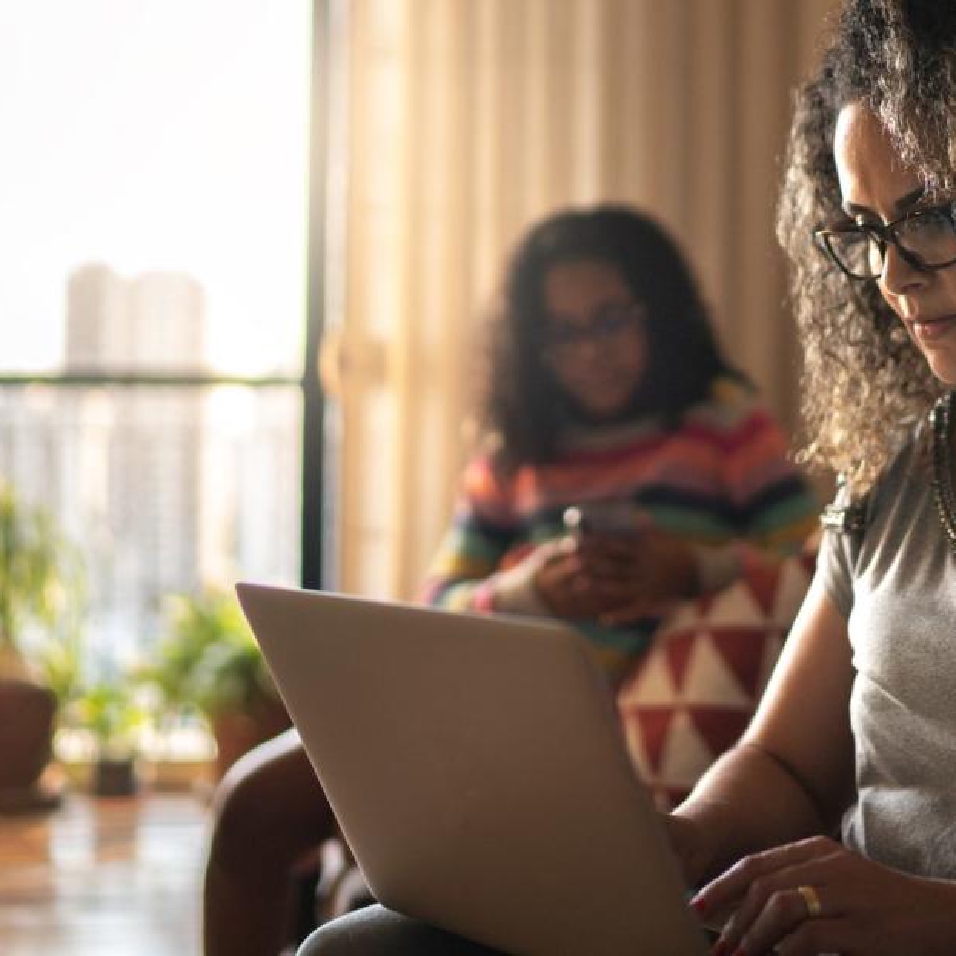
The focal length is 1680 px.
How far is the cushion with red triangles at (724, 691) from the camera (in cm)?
194.3
